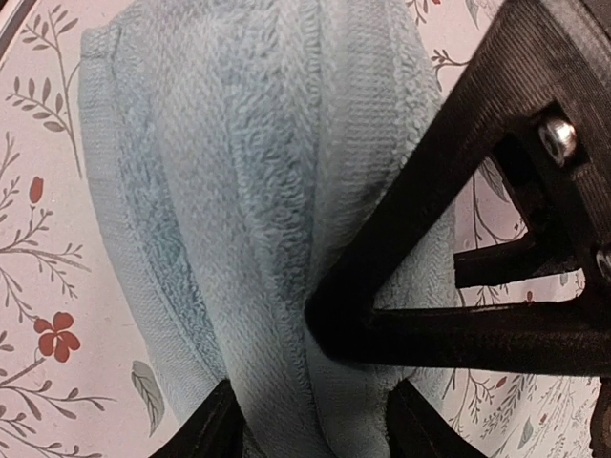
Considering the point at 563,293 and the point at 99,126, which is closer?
the point at 99,126

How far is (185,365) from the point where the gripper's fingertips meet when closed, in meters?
0.041

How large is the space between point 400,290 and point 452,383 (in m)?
0.104

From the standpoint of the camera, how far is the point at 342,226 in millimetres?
70

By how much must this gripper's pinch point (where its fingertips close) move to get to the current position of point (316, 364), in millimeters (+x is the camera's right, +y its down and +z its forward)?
(1, -20, -21)

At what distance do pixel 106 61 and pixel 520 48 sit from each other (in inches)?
4.34

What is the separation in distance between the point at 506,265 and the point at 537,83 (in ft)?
0.234

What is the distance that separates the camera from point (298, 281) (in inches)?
2.77

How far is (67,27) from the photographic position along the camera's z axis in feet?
0.257

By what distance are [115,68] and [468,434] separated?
0.242 metres

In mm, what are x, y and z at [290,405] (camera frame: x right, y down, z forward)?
(-4, 45, 73)

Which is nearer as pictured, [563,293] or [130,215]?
[130,215]

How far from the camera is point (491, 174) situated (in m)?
0.141

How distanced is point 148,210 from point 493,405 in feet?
0.674

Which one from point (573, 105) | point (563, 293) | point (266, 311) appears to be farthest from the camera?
point (563, 293)

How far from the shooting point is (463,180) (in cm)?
4.7

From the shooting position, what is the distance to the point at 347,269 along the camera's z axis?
0.064 meters

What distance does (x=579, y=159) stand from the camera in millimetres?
36

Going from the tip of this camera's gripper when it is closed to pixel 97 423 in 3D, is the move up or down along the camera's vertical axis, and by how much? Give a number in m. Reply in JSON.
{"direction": "down", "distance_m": 0.020}

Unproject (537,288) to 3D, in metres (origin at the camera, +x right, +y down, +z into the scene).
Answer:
(0.140, 0.038, 0.161)

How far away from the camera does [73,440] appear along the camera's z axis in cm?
8.3

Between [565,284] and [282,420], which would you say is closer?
[282,420]

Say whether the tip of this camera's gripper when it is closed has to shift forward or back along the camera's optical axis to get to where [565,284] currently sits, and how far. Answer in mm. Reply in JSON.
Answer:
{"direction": "forward", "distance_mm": 82}

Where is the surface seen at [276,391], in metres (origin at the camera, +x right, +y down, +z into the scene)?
(-0.007, 0.040, 0.072)

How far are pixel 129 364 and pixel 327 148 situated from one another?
0.306 ft

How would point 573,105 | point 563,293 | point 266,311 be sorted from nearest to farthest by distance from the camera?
point 573,105, point 266,311, point 563,293

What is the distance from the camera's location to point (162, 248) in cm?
8.7
